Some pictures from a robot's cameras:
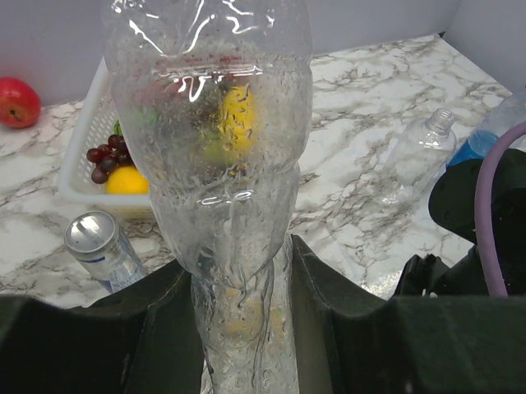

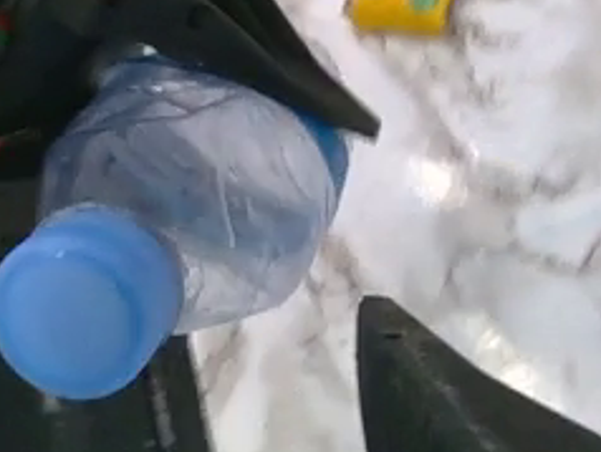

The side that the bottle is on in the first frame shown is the right.
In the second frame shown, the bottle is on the left.
